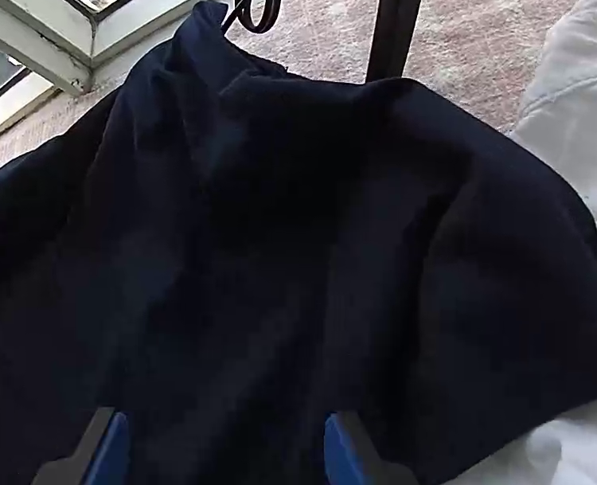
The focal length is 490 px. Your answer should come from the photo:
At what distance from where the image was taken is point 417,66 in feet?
0.805

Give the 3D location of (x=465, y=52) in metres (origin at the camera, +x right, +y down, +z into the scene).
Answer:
(0.089, -0.100, 0.234)

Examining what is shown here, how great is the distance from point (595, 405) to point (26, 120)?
523 millimetres

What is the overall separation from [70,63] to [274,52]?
0.698 ft

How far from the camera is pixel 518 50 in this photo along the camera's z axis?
0.220m

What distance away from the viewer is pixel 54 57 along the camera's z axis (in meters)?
0.376

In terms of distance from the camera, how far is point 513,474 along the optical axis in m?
0.127

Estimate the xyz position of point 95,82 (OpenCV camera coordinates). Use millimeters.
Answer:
(-177, -149, 400)

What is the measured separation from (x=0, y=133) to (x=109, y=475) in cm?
50.5

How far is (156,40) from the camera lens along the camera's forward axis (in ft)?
1.223

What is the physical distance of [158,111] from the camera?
244mm

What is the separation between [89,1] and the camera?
1.277 feet

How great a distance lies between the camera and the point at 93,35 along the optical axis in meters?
0.398

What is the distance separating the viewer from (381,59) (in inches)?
8.77

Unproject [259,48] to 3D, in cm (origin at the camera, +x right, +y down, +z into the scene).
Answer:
(-2.3, -12.9, 30.8)
